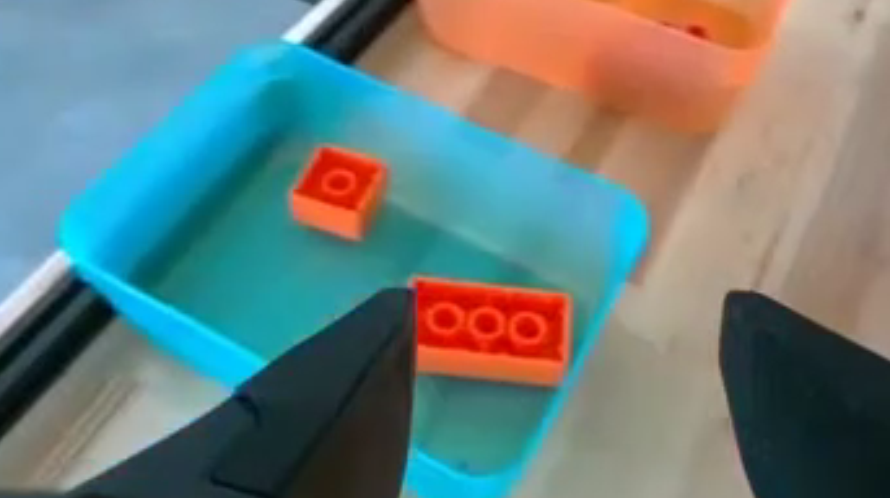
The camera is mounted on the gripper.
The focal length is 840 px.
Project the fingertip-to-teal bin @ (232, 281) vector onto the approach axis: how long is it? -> 0.227 m
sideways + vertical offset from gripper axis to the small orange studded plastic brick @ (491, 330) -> 0.016 m to the left, then 0.113 m down
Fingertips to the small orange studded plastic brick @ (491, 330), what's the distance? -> 0.230 m
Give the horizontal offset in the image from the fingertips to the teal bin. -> 0.128 m to the left
